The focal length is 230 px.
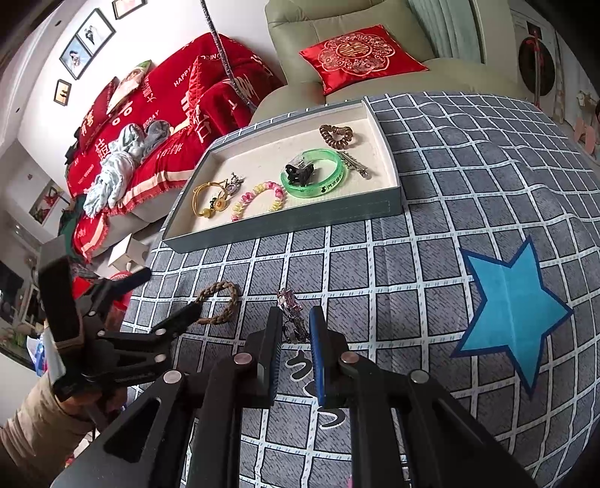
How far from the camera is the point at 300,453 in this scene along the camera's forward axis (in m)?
0.126

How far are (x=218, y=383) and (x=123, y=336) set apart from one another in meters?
0.137

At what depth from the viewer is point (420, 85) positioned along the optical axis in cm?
48.0

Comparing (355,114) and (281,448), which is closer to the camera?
(281,448)

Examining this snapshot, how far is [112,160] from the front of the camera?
1.028 meters

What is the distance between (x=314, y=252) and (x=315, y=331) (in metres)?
0.123

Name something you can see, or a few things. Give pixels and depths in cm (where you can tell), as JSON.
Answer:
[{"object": "grid-patterned desk", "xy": [468, 180], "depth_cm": 18.5}, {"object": "pale green armchair", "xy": [337, 22]}, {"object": "red-draped sofa", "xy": [156, 112], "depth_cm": 119.8}]

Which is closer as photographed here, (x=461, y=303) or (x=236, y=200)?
(x=461, y=303)

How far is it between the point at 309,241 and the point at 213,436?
0.194 meters

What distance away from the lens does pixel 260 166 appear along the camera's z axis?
0.331 metres

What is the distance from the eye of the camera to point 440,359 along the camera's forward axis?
12.7 cm

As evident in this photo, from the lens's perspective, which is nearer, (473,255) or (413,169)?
(473,255)

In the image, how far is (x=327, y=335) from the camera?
3.80 inches

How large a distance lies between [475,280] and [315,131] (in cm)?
31.0

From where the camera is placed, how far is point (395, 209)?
7.64 inches

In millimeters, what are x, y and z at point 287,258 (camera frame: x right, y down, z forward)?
(-7, 2, 224)

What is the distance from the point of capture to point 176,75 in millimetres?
1030

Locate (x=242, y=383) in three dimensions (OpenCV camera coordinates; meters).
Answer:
(-0.018, 0.045, 0.072)
